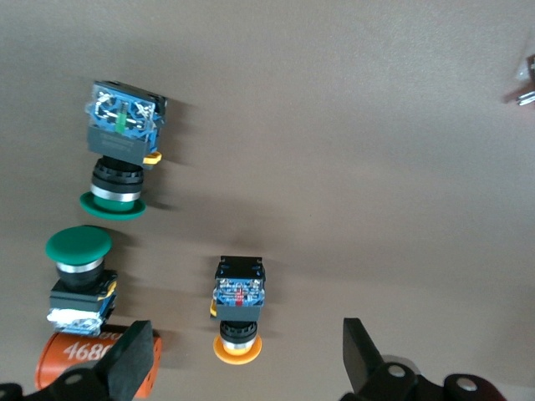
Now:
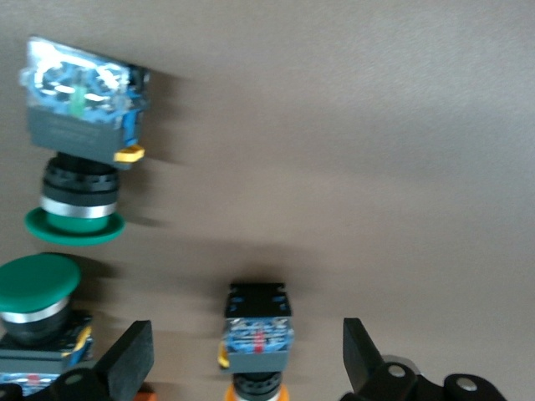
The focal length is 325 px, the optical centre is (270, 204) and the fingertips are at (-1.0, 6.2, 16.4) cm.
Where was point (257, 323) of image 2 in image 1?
[238, 283]
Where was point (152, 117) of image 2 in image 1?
[168, 131]
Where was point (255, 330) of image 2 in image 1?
[236, 288]
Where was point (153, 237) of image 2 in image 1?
[165, 217]
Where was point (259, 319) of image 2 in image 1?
[240, 280]
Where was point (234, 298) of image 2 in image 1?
[223, 265]
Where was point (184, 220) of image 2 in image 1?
[188, 206]
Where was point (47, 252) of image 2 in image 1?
[87, 225]
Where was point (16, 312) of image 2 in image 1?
[67, 264]
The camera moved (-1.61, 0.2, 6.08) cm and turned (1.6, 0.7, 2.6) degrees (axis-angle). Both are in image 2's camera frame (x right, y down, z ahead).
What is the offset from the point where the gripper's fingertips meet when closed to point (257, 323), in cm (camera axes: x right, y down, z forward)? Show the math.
Same point in image 1: (238, 283)
Lens distortion: small
With the camera's turn undone = (238, 283) rotated by (-1.6, -0.7, -2.6) degrees = (238, 294)
Parallax in y = 294 - 323 = -29 px
Pixels from centre = 294 - 204 = 90 px
Depth = (focal length * move down - pixels from centre * move ahead) / parallax = (325 * 0.2 - 90 * 6.08) / (-29) = (65 - 547.2) / (-29) = -482.2 / (-29) = 16.6 cm
Right of the camera = (x - centre x) * depth / focal length = (257 - 270) * 16.6 / 325 = -0.7 cm
Down from the camera = (y - centre y) * depth / focal length = (323 - 204) * 16.6 / 325 = 6.1 cm
From the fingertips = (right, down, depth) - fingertips = (-0.7, 6.1, 16.6) - (-1.0, 6.2, 16.4) = (0.3, -0.1, 0.2) cm
If I closed now, would that point be between the fingertips? yes
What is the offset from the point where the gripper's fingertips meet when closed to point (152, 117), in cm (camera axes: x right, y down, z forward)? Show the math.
Same point in image 1: (168, 131)
Lens distortion: small
With the camera's turn undone = (168, 131) rotated by (-1.6, -0.7, -2.6) degrees = (161, 145)
Parallax in y = 145 - 117 = 28 px
Pixels from centre = 145 - 204 = -59 px
Depth = (focal length * move down - pixels from centre * move ahead) / parallax = (325 * 0.2 - (-59) * 6.08) / 28 = (65 - (-358.72)) / 28 = 423.72 / 28 = 15.1 cm
Right of the camera = (x - centre x) * depth / focal length = (152 - 270) * 15.1 / 325 = -5.5 cm
Down from the camera = (y - centre y) * depth / focal length = (117 - 204) * 15.1 / 325 = -4.0 cm
From the fingertips = (right, down, depth) - fingertips = (-5.5, -4.0, 15.1) - (-1.0, 6.2, 16.4) = (-4.5, -10.2, -1.3) cm
If I closed now, would that point be between the fingertips? no
